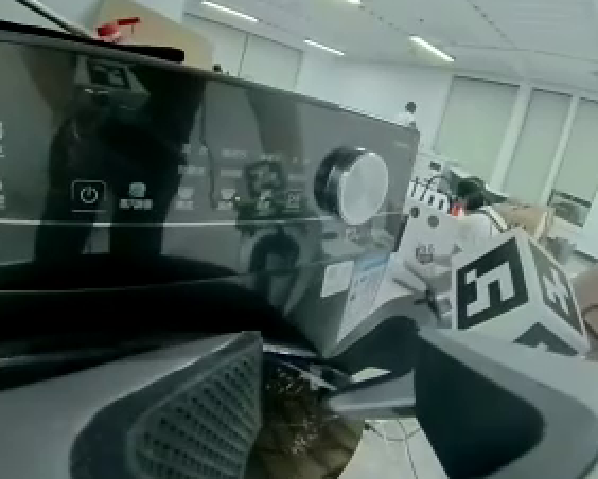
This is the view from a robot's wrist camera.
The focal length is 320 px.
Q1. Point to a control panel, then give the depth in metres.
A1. (83,176), 0.15 metres

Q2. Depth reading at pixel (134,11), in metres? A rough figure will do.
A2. 1.11 metres

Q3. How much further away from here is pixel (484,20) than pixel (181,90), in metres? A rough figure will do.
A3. 2.85 metres

